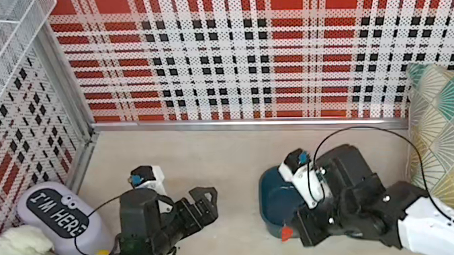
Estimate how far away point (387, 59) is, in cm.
116.0
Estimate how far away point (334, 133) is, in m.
0.789
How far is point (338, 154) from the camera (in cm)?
69.2
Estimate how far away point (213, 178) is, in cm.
113.1
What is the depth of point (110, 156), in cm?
119.1
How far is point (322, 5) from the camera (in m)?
1.036
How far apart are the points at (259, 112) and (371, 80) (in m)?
0.298
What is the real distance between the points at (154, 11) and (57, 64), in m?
0.264
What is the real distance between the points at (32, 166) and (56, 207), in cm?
15.6
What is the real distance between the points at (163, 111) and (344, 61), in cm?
47.8
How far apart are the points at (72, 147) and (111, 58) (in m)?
0.267
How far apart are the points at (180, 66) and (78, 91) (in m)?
0.267
